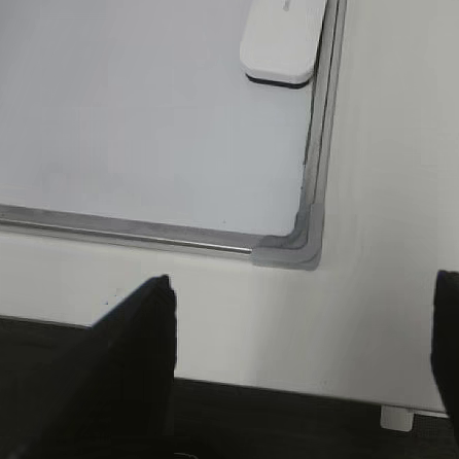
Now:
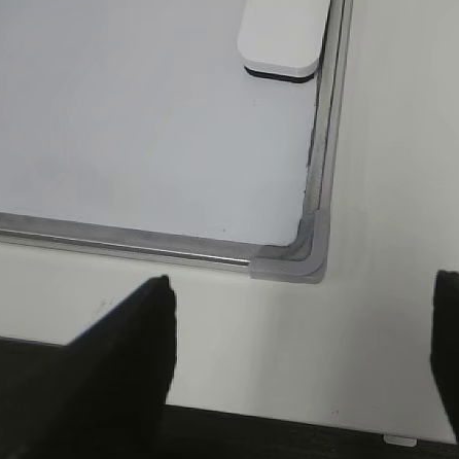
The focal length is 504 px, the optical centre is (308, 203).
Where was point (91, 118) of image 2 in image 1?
[103, 120]
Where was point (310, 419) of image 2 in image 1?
[305, 391]
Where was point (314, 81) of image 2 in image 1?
[309, 87]
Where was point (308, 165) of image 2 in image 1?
[304, 164]
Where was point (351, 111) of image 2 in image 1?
[343, 114]
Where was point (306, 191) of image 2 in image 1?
[302, 187]
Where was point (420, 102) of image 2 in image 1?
[407, 106]
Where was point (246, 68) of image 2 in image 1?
[247, 75]
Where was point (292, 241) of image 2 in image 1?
[290, 232]
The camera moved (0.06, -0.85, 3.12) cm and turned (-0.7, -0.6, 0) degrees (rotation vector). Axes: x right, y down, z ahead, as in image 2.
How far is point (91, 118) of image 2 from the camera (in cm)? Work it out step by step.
In image 1: (103, 120)
Lens distortion: small
With the camera's turn undone = (103, 120) rotated by (0.7, 0.6, 0) degrees = (109, 114)
Disparity in x = 109 - 91 = 18 px
Pixels from centre = 109 - 308 = -199 px
Depth = (focal length * move right - pixels from centre * move ahead) / disparity = (504 * 0.06 - (-199) * 3.12) / 18 = (30.24 - (-620.88)) / 18 = 651.12 / 18 = 36.2 cm
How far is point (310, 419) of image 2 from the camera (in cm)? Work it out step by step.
In image 1: (305, 391)
Lens distortion: small
With the camera's turn undone = (305, 391) rotated by (0.7, 0.6, 0) degrees = (310, 384)
Disparity in y = 384 - 419 = -35 px
Pixels from centre = 384 - 203 = 181 px
Depth = (focal length * move down - pixels from centre * move ahead) / disparity = (504 * (-0.85) - 181 * 3.12) / (-35) = (-428.4 - 564.72) / (-35) = -993.12 / (-35) = 28.4 cm
